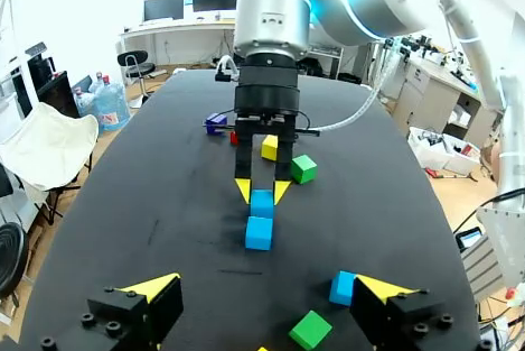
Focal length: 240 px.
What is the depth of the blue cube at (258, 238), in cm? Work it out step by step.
Physical span ≈ 3.9 cm
Edges: (257, 249), (260, 218)
Span in pixels = √((260 - 257)² + (249 - 218)²) = 31 px
Depth = focal length · physical span / span in pixels = 240 · 3.9 / 31 = 30.2 cm
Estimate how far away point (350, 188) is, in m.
0.383
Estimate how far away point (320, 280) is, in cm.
27.2
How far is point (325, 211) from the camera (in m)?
0.346
